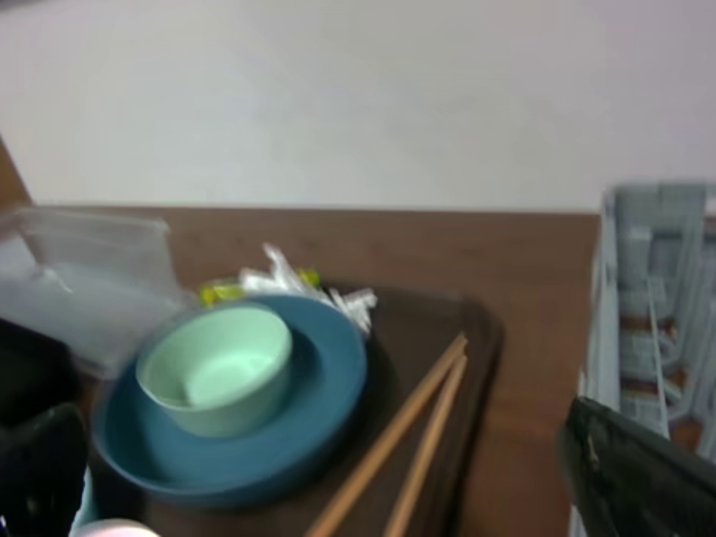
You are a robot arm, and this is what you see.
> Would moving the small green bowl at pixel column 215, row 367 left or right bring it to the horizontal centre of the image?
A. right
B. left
A. right
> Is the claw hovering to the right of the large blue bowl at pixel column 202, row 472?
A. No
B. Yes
B. Yes
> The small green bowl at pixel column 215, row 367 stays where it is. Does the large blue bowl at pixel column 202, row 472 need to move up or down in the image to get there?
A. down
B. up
B. up
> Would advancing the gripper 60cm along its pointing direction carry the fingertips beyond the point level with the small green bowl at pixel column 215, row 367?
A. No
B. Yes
B. Yes
